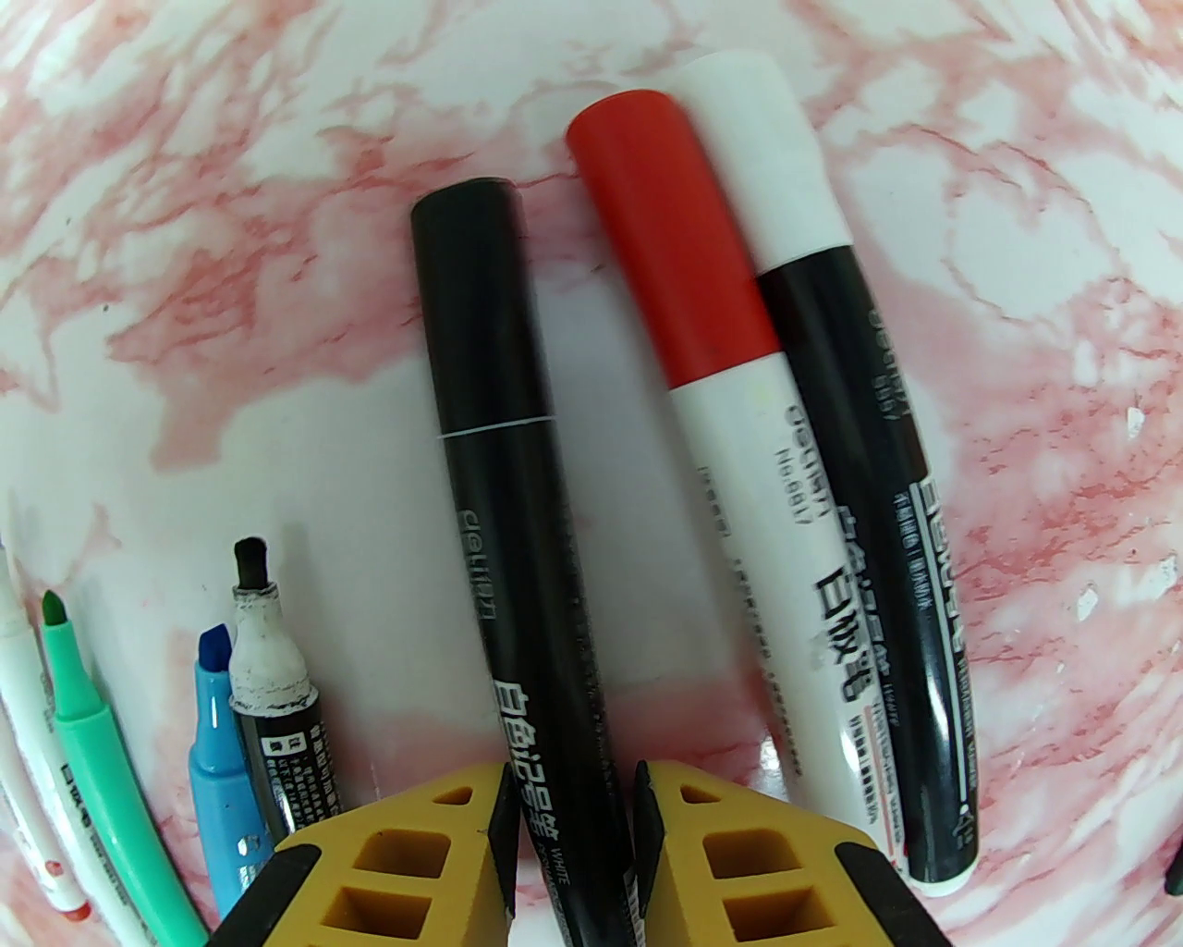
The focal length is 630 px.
Which direction word would guide someone correctly about where the red cap at pixel (647, 172) is relative to the black cap at pixel (466, 231), right or left?
right

Starting at the red cap at pixel (647, 172) in the picture, which horizontal direction leads away from the black cap at pixel (466, 231), left or right?
right

